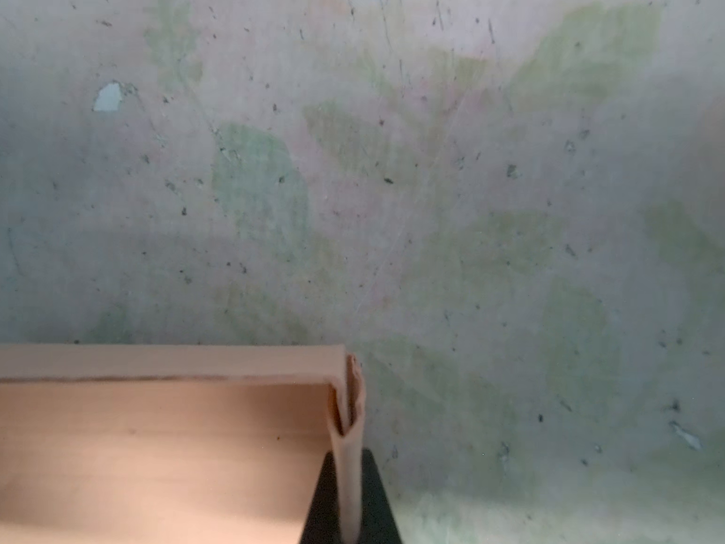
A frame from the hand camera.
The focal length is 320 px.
**Estimate the true distance between point <528, 518> and point <293, 231>.**
About 12.4 cm.

**Compute the depth of point <687, 237> in camera coordinates.**
About 11.2 cm.

**camera to point <513, 271> distance pls**
About 11.2 cm.

**i need the depth for point <293, 231>**
About 11.3 cm.

